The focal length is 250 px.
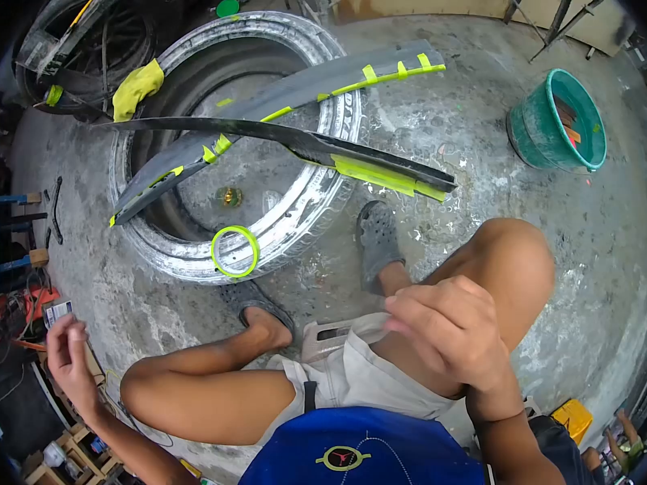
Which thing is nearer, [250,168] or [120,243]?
[250,168]

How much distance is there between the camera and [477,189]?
59.4 cm

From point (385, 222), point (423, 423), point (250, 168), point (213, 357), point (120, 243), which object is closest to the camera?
point (423, 423)

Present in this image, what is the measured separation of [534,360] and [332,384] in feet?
2.744

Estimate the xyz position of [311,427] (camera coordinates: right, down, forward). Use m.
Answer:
(-0.021, 0.282, 0.303)

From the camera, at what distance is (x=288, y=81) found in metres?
0.376

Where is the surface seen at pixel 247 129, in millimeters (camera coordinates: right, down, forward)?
(-116, -174, 340)

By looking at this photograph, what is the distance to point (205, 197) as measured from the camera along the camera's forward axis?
0.682m

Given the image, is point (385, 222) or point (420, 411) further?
point (385, 222)

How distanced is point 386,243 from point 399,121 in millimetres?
342

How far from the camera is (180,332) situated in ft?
2.459

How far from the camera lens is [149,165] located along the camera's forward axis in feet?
1.358

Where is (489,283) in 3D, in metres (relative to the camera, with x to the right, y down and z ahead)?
(0.163, 0.039, 0.203)

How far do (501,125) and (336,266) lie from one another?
67.9cm

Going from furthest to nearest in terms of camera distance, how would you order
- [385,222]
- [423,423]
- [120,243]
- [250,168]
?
[120,243], [250,168], [385,222], [423,423]

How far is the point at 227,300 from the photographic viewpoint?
669 millimetres

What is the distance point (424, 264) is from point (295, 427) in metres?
0.519

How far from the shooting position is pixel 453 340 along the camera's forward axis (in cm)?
15.5

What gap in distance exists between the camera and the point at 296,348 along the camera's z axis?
0.712m

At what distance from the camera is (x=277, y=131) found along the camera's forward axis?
33.5 cm

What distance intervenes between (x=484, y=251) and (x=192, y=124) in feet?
1.537

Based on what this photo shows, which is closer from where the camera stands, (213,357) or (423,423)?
(423,423)

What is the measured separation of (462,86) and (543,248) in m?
0.642
